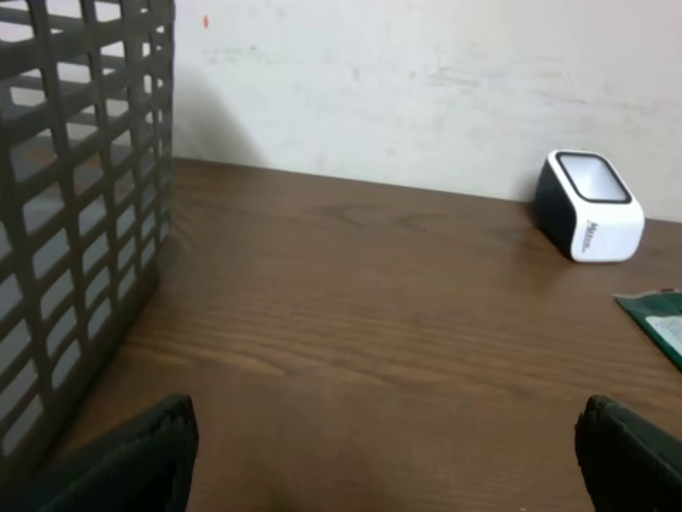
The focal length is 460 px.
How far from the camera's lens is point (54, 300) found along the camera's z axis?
24.8 cm

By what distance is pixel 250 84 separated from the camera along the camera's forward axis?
555 mm

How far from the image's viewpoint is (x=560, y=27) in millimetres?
491

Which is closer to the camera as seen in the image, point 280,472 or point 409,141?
point 280,472

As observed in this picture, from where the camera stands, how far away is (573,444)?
11.25 inches

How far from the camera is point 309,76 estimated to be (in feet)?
1.79

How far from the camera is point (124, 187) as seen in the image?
0.939 ft

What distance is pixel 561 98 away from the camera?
531 mm

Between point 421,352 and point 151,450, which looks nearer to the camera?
point 151,450

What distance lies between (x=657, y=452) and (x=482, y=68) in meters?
0.53

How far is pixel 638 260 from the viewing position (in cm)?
49.8

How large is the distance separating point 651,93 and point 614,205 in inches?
6.94

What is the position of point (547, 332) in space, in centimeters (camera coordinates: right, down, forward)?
(17.7, 6.5, 38.0)

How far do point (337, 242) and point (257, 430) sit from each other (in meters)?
0.23

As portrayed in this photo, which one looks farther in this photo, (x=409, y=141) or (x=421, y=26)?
(x=409, y=141)

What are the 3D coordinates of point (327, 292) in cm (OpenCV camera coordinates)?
(-1.1, 3.1, 40.1)

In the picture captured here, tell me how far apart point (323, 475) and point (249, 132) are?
44.0 cm

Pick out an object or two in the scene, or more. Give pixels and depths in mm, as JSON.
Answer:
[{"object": "white wall", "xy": [496, 71], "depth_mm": 522}]
